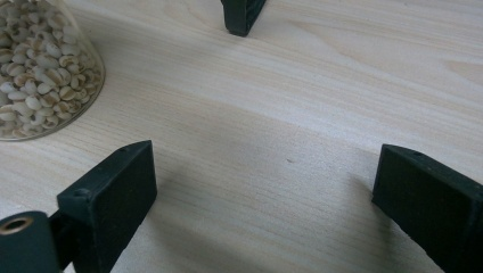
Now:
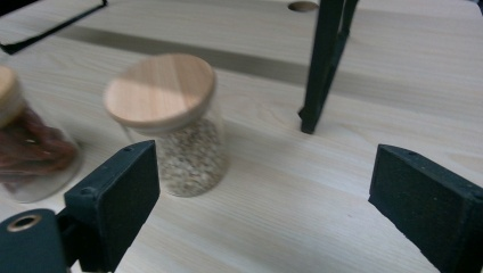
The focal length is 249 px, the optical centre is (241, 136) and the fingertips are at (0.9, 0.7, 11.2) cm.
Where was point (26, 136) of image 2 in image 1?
out of view
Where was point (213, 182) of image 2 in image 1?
[63, 114]
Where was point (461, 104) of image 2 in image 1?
out of view
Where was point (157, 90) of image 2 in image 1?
out of view
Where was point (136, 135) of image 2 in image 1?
out of view
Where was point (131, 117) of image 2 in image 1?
out of view
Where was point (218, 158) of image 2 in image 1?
[60, 70]
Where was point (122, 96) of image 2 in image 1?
out of view
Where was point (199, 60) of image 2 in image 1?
out of view
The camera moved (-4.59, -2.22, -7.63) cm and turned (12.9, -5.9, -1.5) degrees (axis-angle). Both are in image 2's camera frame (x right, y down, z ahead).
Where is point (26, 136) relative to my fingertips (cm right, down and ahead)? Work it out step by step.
In image 1: out of view, so can't triangulate
Estimated depth ≈ 17.0 cm
Right of the camera = (x - centre x) × depth / focal length = (26 - 241) × 17.0 / 249 = -14.7 cm
Down from the camera = (y - centre y) × depth / focal length = (136 - 136) × 17.0 / 249 = 0.0 cm
From the fingertips = (right, down, depth) - fingertips = (-14.7, 0.0, 17.0) - (0.9, 0.7, 11.2) = (-15.6, -0.7, 5.8) cm
Would closing now pinch that exact spot? no
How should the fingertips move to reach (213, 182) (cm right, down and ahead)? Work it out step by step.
In image 1: (63, 114)
Lens distortion: small
Corrected for the turn = (63, 114) rotated by (-12.9, 5.9, 1.5) degrees = (99, 166)
Parallax in x = 99 - 213 = -114 px
Pixels from centre = 99 - 241 = -142 px
Depth = (focal length × move right - pixels from centre × move ahead) / parallax = (249 × (-4.59) - (-142) × (-7.63)) / (-114) = (-1142.91 - 1083.46) / (-114) = -2226.37 / (-114) = 19.5 cm
Right of the camera = (x - centre x) × depth / focal length = (213 - 241) × 19.5 / 249 = -2.2 cm
Down from the camera = (y - centre y) × depth / focal length = (182 - 136) × 19.5 / 249 = 3.6 cm
From the fingertips = (right, down, depth) - fingertips = (-2.2, 3.6, 19.5) - (0.9, 0.7, 11.2) = (-3.1, 2.9, 8.3) cm
Would closing now pinch that exact spot? no
